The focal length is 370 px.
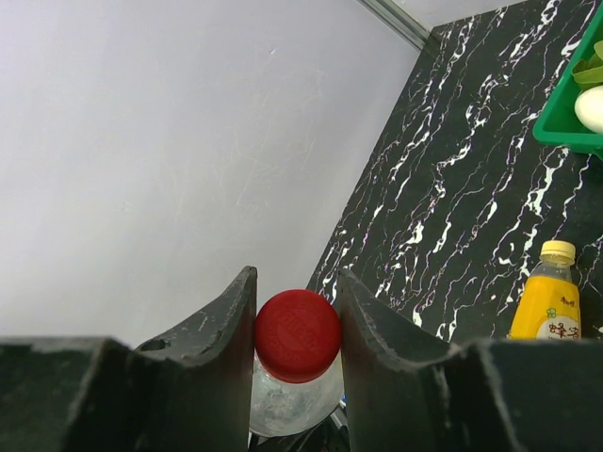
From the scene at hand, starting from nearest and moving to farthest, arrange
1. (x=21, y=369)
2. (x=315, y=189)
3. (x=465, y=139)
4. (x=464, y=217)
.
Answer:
(x=21, y=369), (x=464, y=217), (x=465, y=139), (x=315, y=189)

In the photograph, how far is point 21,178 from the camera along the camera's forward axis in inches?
24.48

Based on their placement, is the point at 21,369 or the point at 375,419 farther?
the point at 375,419

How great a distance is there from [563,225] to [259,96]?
0.558 m

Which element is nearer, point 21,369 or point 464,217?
point 21,369

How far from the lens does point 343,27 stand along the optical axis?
0.747 meters

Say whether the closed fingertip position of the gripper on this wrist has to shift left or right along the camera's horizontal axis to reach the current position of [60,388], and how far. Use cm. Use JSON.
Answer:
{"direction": "left", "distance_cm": 2.0}

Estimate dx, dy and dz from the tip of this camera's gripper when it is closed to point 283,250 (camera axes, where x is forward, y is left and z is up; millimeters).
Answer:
(694, 48, -28)

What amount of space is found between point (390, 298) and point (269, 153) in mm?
380

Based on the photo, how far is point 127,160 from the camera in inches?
26.56

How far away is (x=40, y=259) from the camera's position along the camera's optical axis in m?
0.669

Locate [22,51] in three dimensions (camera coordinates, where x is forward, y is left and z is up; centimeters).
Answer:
(57.5, 44.5, 28.1)

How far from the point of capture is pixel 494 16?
2.081 feet

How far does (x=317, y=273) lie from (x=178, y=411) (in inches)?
30.27

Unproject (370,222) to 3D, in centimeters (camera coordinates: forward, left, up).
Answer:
(72.4, -12.8, 1.4)

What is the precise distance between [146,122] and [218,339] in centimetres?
68.5

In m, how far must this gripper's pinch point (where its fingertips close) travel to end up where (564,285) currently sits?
0.339

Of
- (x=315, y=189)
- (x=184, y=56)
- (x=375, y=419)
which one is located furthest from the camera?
(x=315, y=189)

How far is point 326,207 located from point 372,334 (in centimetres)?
77.3

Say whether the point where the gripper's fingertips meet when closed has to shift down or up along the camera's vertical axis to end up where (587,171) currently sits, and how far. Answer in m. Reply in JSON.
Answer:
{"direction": "up", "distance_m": 0.086}

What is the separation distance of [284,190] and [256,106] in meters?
0.181

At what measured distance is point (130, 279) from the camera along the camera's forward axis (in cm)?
73.9

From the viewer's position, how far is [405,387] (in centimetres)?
4.9

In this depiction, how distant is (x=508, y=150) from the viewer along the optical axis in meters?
0.519

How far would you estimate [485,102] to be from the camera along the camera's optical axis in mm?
583

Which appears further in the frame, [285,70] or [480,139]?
[285,70]

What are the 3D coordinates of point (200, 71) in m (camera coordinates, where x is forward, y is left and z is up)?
(0.675, 0.193, 0.293)
